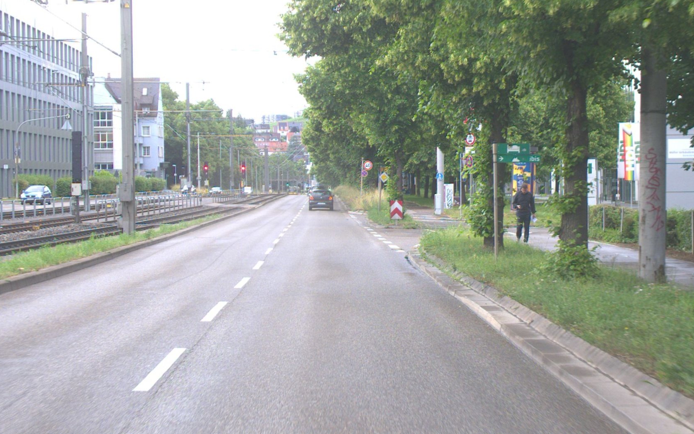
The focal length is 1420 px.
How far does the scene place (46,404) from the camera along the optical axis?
10.2m

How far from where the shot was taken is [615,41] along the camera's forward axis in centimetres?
2039

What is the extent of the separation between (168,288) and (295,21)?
8.64 metres

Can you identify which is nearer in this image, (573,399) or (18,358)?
(573,399)

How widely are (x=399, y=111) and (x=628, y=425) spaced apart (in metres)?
51.3

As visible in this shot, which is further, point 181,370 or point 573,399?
point 181,370

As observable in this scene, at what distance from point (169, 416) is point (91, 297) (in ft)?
34.0

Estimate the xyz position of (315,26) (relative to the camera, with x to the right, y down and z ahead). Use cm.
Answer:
(-65, -385, 2876)

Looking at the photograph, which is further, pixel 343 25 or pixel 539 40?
pixel 343 25

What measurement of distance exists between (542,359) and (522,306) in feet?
14.3

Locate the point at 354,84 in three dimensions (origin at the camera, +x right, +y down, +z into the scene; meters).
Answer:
(0.32, -5.56, 59.96)

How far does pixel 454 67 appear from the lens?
2744 centimetres

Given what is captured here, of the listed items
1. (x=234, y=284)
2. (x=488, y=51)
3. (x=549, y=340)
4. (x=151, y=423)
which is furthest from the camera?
(x=488, y=51)

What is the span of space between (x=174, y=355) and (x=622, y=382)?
4.49 meters

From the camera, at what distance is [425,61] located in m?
27.6

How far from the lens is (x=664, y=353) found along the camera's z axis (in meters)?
11.5

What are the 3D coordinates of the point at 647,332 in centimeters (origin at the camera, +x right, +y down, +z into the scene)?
(289, 111, 1362)

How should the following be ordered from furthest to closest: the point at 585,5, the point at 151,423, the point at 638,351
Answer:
the point at 585,5
the point at 638,351
the point at 151,423

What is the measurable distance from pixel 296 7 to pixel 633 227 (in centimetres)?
1546

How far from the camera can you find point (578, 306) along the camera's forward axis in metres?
14.9

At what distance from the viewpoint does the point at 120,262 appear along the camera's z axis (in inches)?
1157

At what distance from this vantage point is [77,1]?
1612 inches

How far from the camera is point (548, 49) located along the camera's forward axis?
18451mm
